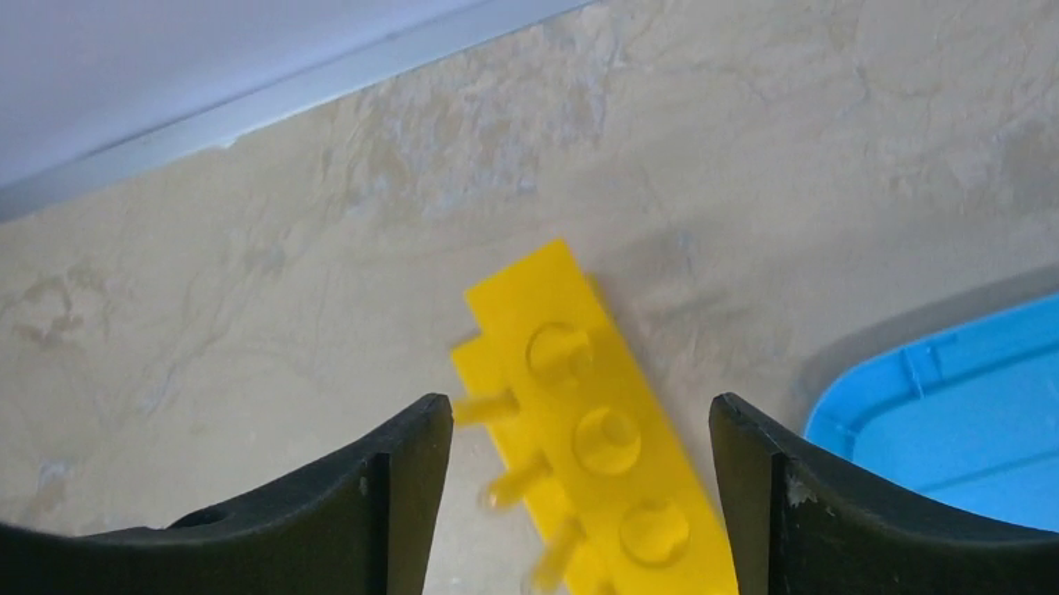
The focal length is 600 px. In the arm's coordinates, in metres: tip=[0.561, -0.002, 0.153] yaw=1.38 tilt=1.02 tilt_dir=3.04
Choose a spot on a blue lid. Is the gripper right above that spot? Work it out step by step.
Blue lid: pixel (1002, 416)
Spot straight below the gripper: (601, 407)
Error right in the picture ≈ 0.163 m
Error up in the picture ≈ -0.003 m
Picture right, in the arm's axes = (cos(yaw), sin(yaw)) = (cos(1.38), sin(1.38)) = (0.190, 0.982)
Picture up, in the arm's axes = (-sin(yaw), cos(yaw)) = (-0.982, 0.190)
Move = error right × picture right + error up × picture up = 0.163 × (0.190, 0.982) + (-0.003) × (-0.982, 0.190) = (0.034, 0.159) m
New position = tip + move = (0.561, -0.002) + (0.034, 0.159) = (0.595, 0.157) m
Distance to move = √(0.034² + 0.159²) = 0.163 m
Lined up (within 0.02 m)? 0.163 ≥ 0.02, so no
